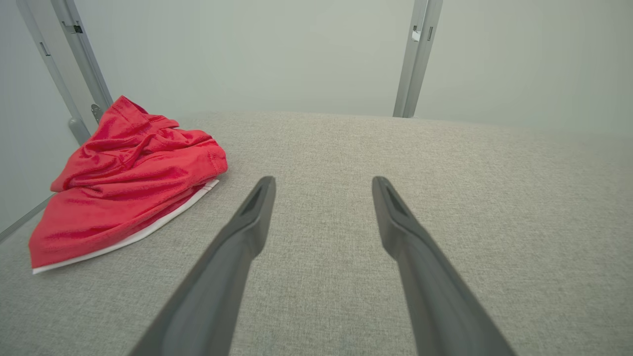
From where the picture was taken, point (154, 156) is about 9.8 in away.
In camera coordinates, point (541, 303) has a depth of 6.8 in.
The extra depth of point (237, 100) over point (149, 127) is 19.6 in.
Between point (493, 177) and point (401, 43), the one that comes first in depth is point (493, 177).
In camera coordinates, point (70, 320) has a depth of 6.5 in.
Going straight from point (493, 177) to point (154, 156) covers 15.2 in.
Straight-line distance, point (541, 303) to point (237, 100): 32.0 in.
